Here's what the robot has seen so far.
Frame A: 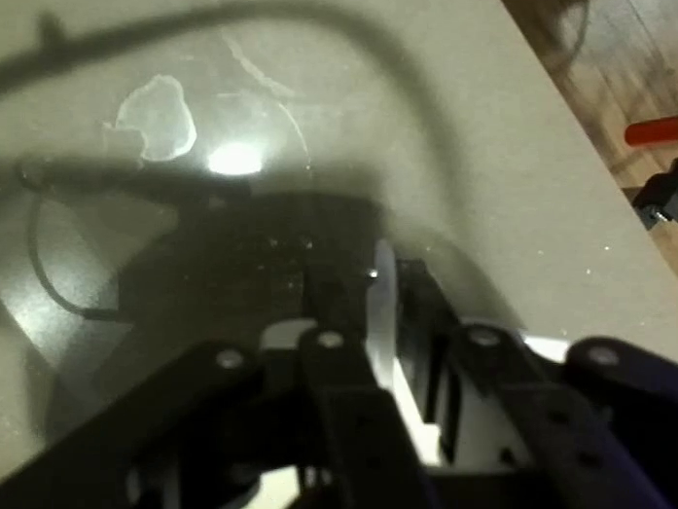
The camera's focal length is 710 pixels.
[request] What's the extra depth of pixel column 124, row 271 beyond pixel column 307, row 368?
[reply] 4.3 in
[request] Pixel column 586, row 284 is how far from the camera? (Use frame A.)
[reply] 10.4 in
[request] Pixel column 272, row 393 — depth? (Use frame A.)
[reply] 4.7 in
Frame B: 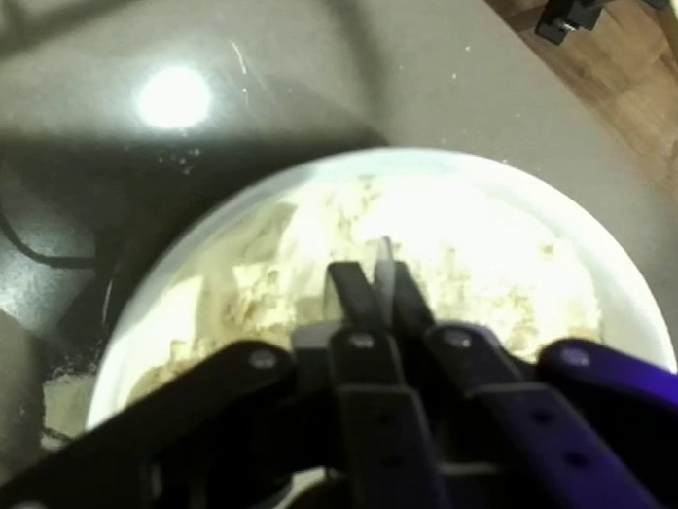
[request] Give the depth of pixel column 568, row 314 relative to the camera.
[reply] 8.1 in
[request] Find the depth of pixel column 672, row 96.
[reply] 55.3 in
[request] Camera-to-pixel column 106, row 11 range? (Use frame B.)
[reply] 8.7 in
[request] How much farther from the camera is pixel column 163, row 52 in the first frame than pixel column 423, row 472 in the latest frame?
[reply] 5.4 in
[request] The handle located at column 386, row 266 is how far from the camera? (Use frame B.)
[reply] 6.5 in
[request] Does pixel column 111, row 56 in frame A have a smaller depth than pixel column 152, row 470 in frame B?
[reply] Nope
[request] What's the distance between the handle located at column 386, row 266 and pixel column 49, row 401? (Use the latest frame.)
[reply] 5.4 in
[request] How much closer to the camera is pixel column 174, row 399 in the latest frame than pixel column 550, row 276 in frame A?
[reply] 6.1 in
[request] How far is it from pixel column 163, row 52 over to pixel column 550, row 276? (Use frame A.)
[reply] 6.0 in
